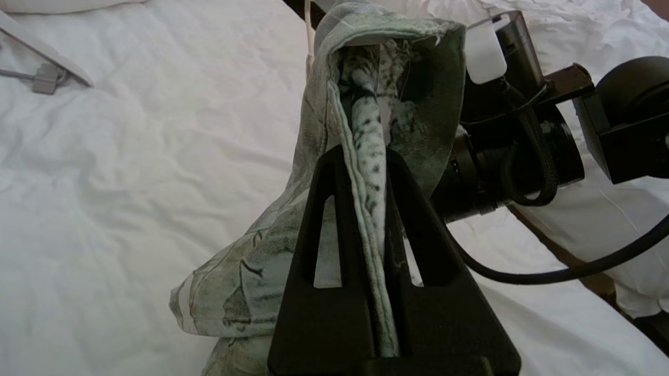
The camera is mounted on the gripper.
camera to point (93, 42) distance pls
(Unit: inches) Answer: 27.9 inches, roughly.
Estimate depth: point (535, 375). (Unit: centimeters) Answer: About 49.1 centimeters from the camera.
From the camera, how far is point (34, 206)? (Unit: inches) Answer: Somewhere near 18.4 inches.
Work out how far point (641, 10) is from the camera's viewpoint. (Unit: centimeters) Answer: It's 139.7 centimeters away.
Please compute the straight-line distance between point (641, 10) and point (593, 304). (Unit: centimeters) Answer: About 126.7 centimeters, straight-line.
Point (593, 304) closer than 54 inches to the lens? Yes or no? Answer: yes
